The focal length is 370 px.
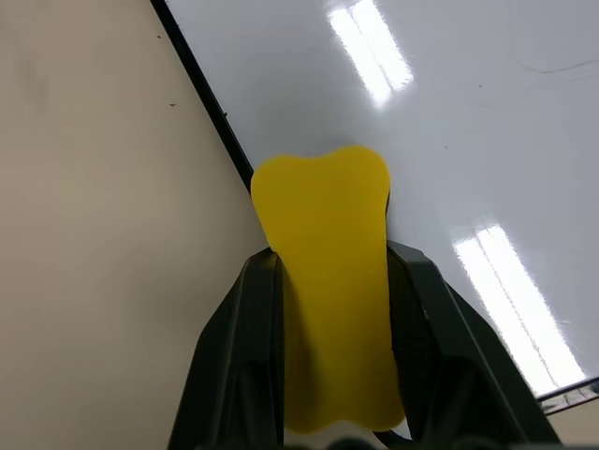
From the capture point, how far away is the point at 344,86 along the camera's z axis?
112 mm

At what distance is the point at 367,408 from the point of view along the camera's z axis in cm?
8.2

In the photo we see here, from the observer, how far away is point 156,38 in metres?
0.119

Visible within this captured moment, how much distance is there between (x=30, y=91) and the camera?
0.414 ft

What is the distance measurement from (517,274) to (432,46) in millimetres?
71

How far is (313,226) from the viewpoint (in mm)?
88

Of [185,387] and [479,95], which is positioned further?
[479,95]

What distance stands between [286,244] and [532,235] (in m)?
0.072

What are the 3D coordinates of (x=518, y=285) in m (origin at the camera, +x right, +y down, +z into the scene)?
(0.064, 0.017, 0.104)

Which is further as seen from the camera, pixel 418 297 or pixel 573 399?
pixel 573 399

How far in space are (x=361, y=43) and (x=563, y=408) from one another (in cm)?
11.8

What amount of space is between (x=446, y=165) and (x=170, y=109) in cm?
8.8

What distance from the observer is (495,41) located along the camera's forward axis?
10.6 cm

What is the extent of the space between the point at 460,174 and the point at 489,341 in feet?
0.194

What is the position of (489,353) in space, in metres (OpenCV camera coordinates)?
(0.033, 0.022, 0.062)

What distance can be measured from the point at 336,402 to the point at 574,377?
0.226 ft

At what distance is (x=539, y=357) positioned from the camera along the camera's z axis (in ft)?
0.332

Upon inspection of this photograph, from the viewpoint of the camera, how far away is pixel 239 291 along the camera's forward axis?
0.247 ft

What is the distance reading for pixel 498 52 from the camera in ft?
0.349

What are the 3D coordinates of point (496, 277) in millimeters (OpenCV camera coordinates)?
(58, 15, 106)

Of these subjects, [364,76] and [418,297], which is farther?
[364,76]
